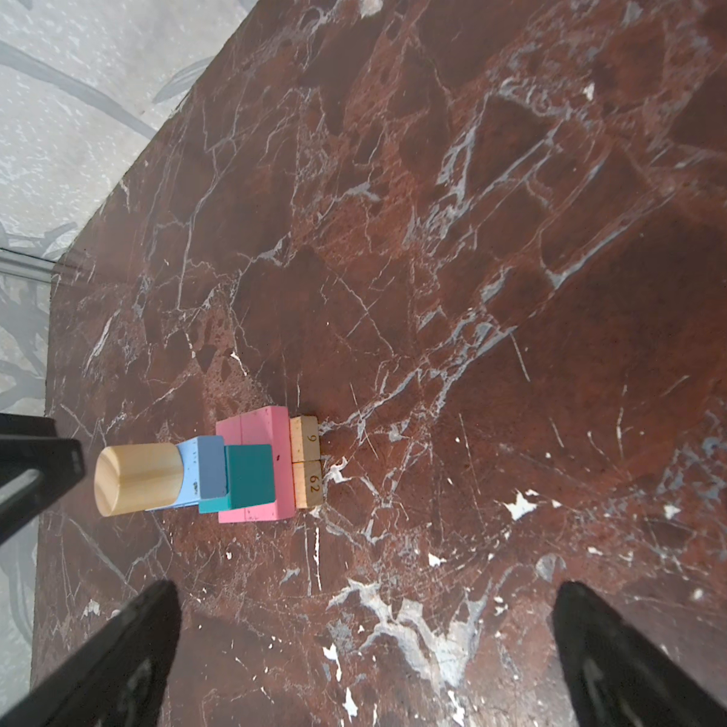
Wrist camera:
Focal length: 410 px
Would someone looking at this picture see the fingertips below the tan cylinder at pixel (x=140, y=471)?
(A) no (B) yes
(B) yes
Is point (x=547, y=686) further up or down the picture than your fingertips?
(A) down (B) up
(A) down
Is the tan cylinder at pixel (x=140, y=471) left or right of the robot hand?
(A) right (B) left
(B) left
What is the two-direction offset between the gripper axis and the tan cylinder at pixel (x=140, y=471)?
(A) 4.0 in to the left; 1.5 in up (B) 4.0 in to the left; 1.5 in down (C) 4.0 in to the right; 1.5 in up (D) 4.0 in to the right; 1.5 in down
(B) 4.0 in to the left; 1.5 in down
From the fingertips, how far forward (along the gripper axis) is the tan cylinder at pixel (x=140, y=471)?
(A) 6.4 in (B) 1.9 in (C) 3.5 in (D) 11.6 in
(C) 3.5 in
